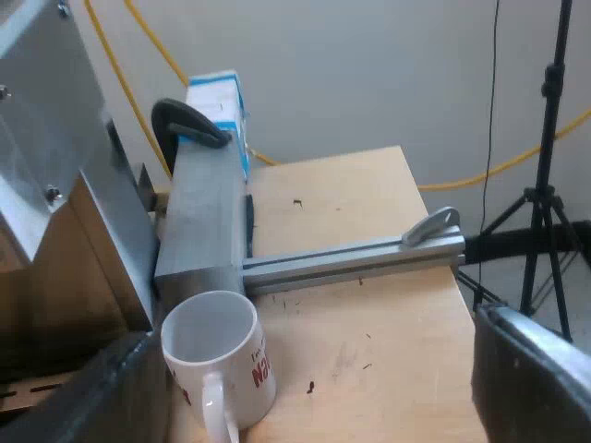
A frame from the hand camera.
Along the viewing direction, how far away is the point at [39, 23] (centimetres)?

Around 38.1 cm

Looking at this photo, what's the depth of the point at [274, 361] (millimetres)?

Around 542 mm

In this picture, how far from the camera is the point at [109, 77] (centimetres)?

Around 122.2 cm

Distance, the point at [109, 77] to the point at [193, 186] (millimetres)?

Around 686 mm

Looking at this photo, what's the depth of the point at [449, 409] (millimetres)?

Around 474 mm

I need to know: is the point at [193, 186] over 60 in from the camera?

No

